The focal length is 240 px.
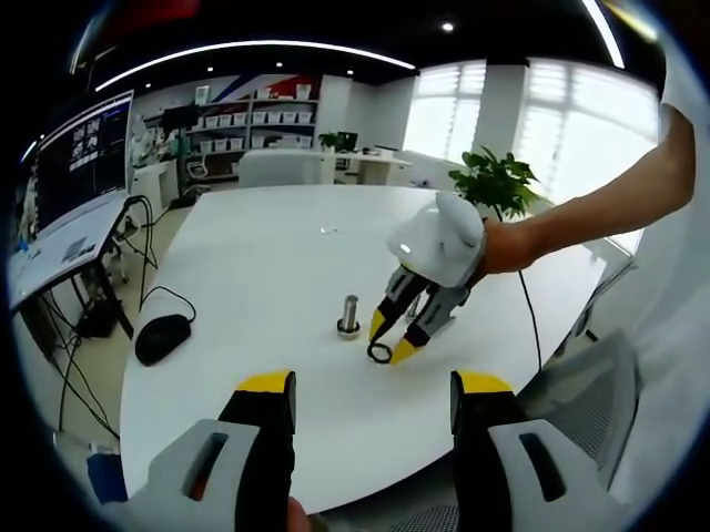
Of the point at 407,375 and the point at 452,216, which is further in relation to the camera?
the point at 407,375

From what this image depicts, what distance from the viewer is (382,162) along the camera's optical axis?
3.12 metres

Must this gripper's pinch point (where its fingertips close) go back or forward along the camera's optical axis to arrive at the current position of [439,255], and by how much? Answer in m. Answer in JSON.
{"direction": "forward", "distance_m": 0.070}

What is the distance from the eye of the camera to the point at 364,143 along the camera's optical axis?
501.5cm

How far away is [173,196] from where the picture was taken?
107.23 inches

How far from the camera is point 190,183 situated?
3.20 metres

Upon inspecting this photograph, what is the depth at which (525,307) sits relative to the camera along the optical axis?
46.8cm

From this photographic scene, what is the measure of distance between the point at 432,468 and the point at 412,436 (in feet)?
0.17

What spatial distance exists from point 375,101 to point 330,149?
9.814ft

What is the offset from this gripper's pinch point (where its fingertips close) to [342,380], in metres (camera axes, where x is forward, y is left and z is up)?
(0.162, 0.036, -0.083)

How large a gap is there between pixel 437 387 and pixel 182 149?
3.98 metres

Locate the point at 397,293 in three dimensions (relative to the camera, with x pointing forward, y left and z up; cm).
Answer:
(27.8, -3.6, -2.6)

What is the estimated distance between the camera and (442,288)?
238mm

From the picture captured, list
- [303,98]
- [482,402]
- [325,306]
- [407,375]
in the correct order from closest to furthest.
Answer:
1. [482,402]
2. [407,375]
3. [325,306]
4. [303,98]

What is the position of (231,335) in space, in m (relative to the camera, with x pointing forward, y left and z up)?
(0.302, 0.206, -0.097)

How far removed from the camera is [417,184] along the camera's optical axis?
3.73 metres

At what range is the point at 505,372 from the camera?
307mm

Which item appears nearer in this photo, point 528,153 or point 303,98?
point 528,153

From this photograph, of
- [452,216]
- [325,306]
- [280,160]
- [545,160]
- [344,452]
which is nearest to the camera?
[452,216]

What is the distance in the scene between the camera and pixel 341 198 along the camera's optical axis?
97.1 cm

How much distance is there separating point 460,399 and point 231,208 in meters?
0.91

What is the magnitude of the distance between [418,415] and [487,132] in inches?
129.52

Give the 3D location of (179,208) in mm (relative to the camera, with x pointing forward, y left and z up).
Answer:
(2699, 2948, 974)

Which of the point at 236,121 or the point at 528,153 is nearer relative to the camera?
the point at 528,153

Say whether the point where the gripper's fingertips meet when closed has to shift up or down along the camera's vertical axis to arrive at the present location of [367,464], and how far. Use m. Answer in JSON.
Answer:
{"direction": "down", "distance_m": 0.147}

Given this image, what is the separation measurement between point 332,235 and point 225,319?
0.39 meters

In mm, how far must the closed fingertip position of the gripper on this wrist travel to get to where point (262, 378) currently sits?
58
